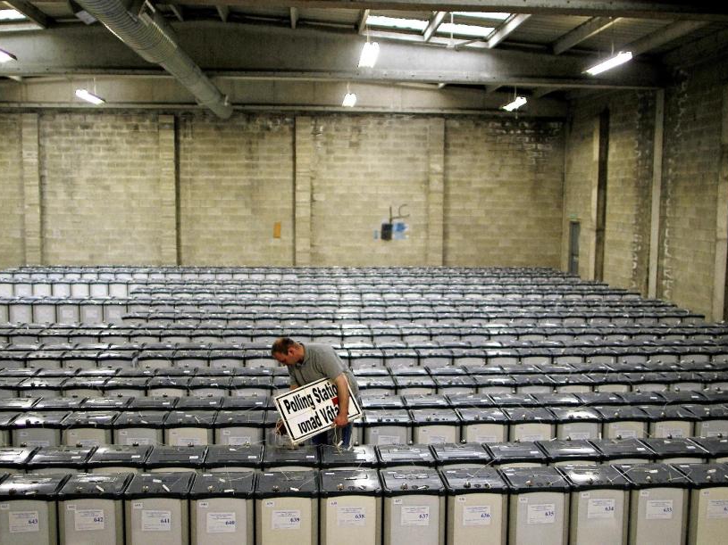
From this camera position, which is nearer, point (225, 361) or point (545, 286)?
point (225, 361)

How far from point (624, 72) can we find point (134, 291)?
14.5 metres

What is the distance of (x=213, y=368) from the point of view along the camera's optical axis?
352 inches

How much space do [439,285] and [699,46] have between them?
8793mm

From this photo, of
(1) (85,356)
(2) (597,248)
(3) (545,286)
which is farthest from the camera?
(2) (597,248)

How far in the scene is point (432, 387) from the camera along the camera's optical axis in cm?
824

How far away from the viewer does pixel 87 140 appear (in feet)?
79.1

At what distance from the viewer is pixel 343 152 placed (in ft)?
80.4

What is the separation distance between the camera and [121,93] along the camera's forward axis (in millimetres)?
23264

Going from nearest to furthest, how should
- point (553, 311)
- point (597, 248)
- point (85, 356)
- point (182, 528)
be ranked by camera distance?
point (182, 528)
point (85, 356)
point (553, 311)
point (597, 248)

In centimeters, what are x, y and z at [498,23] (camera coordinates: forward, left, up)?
(1589, -327, 604)

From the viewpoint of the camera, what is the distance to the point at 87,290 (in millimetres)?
16618

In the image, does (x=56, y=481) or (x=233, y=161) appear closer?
(x=56, y=481)

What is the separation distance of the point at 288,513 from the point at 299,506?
0.09 meters

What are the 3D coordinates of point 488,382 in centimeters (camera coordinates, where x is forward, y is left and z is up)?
(846, -160, -142)

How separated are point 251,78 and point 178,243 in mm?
9249

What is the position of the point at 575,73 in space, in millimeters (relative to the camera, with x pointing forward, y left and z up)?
(17777, -5740, 5400)

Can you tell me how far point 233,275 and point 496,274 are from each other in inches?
313

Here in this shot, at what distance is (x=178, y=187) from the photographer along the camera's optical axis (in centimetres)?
2431

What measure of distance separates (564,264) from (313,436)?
2054 centimetres

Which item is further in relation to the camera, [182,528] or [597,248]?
[597,248]

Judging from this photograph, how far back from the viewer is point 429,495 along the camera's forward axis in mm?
4690

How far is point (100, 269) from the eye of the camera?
19.1 metres
